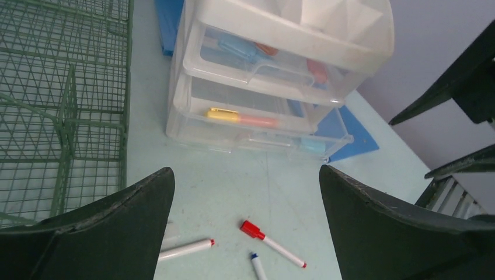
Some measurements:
TCP to the orange highlighter located at 219,114 along tool axis:
14 cm
the orange highlighter located at 219,114 sideways correction:
left: 3 cm
